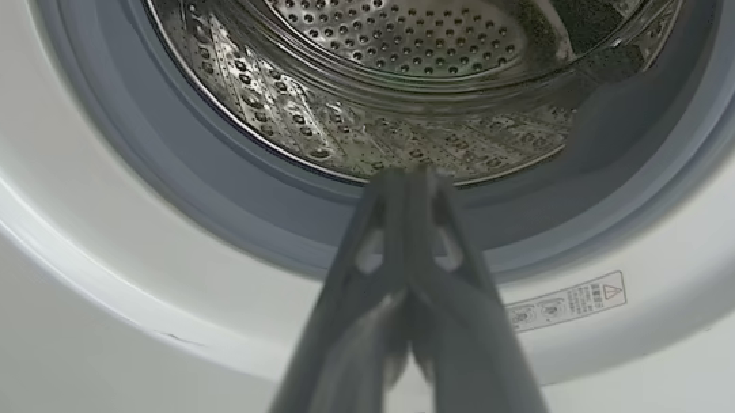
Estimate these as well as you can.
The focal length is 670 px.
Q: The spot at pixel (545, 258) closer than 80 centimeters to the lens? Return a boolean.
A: True
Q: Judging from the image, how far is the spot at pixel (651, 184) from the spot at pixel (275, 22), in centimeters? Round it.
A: About 50 centimeters.
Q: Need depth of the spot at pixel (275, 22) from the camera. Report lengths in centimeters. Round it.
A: About 73 centimeters.
